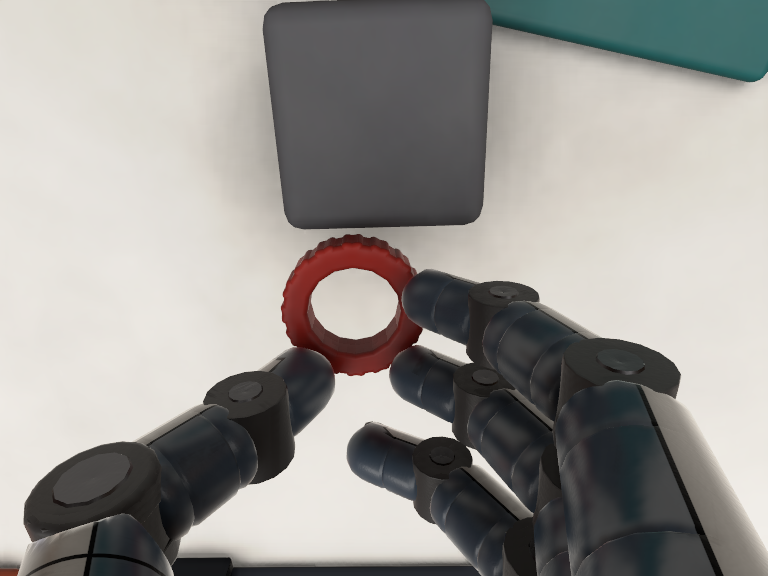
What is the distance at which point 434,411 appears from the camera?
4.68 inches

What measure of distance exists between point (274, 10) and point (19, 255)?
0.560ft

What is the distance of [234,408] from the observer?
103 mm

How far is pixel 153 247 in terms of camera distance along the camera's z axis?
200 millimetres

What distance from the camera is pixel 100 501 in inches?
3.07

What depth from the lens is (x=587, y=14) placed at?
0.156 meters

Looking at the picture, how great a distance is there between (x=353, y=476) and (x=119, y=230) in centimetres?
16.9

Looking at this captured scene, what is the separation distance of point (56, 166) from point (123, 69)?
5.1 centimetres

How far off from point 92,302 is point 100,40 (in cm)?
11.1

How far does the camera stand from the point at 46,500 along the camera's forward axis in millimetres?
79

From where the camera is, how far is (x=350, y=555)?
0.272 metres

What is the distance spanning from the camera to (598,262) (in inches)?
7.82

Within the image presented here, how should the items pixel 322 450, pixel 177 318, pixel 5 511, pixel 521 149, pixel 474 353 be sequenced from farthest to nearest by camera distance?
pixel 5 511
pixel 322 450
pixel 177 318
pixel 521 149
pixel 474 353

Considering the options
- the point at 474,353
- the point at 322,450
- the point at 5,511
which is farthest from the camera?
the point at 5,511

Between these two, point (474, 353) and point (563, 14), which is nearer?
point (474, 353)

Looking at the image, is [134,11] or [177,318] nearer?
[134,11]

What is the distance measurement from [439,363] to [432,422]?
0.403ft

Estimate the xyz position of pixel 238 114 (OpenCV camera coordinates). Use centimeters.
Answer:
(-5.7, -6.8, 17.8)

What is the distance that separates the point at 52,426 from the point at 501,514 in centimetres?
24.4

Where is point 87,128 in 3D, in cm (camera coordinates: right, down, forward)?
(-11.8, -6.4, 18.1)

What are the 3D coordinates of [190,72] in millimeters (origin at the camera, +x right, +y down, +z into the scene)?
(-74, -82, 172)

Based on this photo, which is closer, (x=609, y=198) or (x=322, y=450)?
(x=609, y=198)

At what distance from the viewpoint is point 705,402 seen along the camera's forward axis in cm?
22.5
